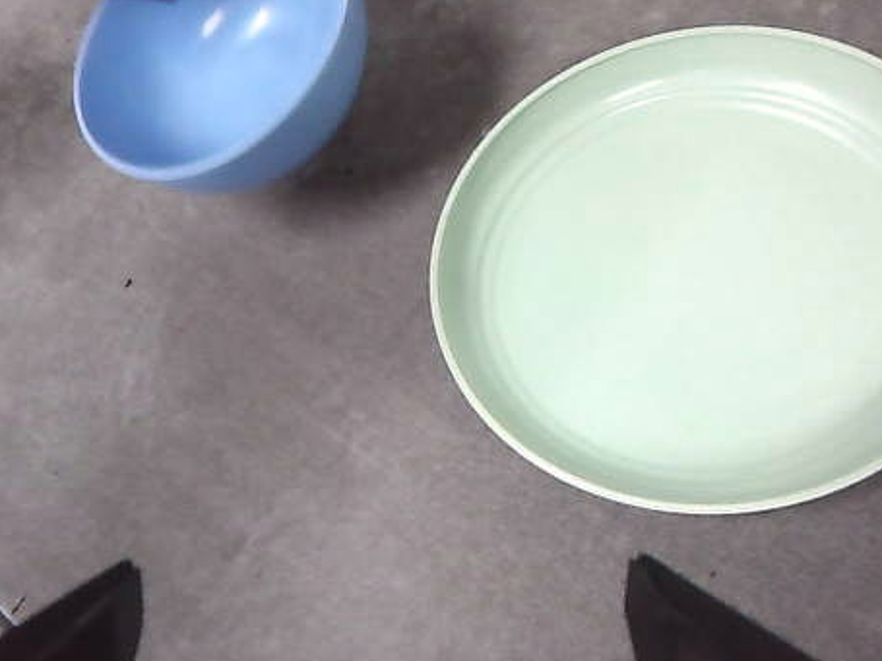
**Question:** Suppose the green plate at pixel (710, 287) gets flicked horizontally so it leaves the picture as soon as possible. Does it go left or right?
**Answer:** Right

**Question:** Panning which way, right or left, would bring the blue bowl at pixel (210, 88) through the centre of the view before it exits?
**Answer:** Left

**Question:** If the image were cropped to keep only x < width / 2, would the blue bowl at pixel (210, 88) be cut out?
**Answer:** No

